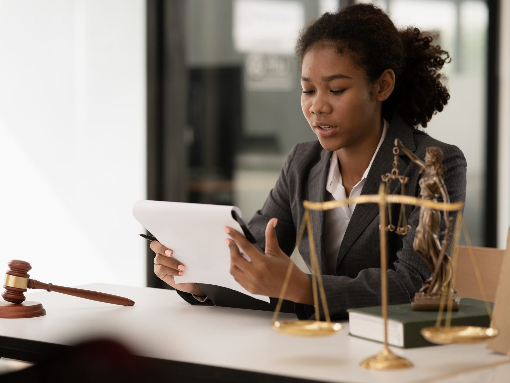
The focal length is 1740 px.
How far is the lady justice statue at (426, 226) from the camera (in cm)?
300.5
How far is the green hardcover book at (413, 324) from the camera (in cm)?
298.3
